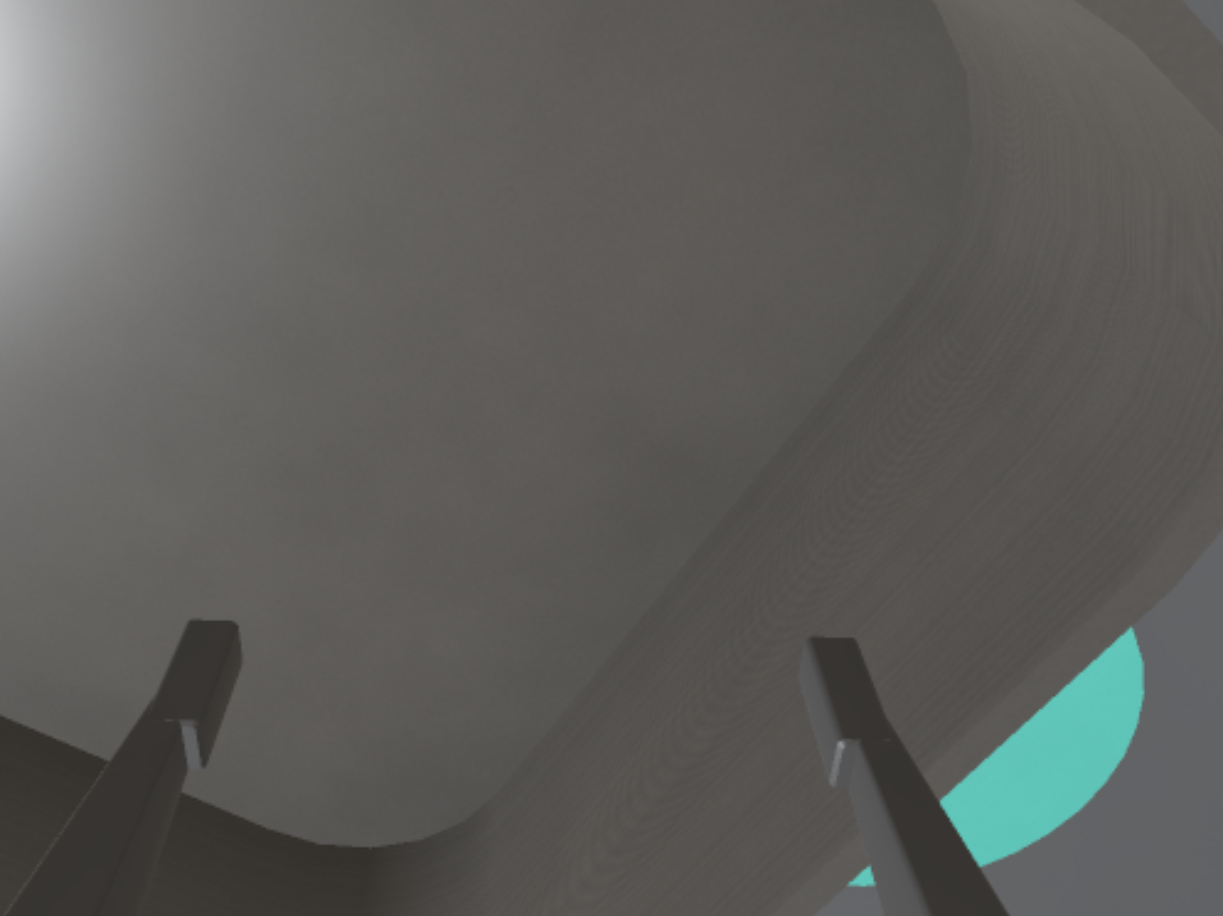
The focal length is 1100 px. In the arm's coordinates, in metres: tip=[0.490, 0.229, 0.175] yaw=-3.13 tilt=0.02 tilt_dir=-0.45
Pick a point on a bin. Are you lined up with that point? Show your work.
Bin: pixel (436, 360)
Where the gripper would land: (533, 368)
Gap right in the picture ~ -0.018 m
Gap up in the picture ~ 0.001 m
Picture right, in the arm's axes = (cos(yaw), sin(yaw)) = (cos(-3.13), sin(-3.13)) = (-1.000, -0.012)
Picture up, in the arm's axes = (-sin(yaw), cos(yaw)) = (0.012, -1.000)
Move = gap right * picture right + gap up * picture up = -0.018 * (-1.000, -0.012) + 0.001 * (0.012, -1.000) = (0.018, -0.001) m
Goal = tip + move = (0.490, 0.229) + (0.018, -0.001) = (0.508, 0.228) m
Length of the move = sqrt(0.018**2 + (-0.001)**2) = 0.018 m
Lined up (within 0.02 m)? 0.018 < 0.02, so yes
